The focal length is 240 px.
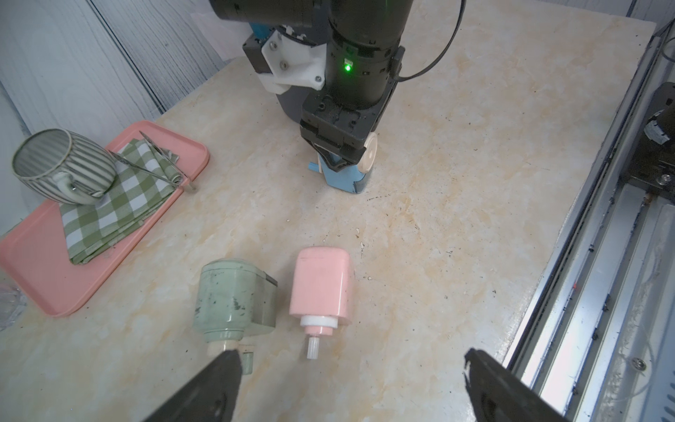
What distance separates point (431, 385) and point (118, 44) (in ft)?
2.602

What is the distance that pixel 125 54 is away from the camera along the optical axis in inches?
19.90

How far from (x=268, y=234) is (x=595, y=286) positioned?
0.399m

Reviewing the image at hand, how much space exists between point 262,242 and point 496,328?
302mm

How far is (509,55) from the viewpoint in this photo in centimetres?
44.1

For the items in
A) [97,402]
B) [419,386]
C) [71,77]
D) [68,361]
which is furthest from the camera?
[71,77]

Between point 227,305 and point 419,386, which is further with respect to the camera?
point 419,386

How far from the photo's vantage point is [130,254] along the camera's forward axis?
349mm

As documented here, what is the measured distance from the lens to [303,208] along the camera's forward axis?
0.351 metres

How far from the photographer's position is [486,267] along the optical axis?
11.13 inches

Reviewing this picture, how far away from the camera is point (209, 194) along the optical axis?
383 mm

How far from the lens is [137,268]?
33.9 centimetres

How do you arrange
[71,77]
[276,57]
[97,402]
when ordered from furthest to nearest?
[71,77] → [97,402] → [276,57]

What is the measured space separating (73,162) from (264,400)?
1.379 ft

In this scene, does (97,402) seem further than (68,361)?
No

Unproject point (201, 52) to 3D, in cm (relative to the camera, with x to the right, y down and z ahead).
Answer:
(-36.9, -41.0, 60.2)

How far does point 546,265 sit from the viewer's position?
0.907ft

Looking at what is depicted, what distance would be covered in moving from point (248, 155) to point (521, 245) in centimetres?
42.6

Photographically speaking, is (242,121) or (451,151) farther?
(242,121)

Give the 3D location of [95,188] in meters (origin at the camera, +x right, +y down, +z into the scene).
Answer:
(-0.385, -0.051, 0.362)

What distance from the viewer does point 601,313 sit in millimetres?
249

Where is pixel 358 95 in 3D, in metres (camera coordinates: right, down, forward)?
(0.010, -0.100, 0.195)

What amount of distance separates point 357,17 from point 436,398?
30.6 centimetres
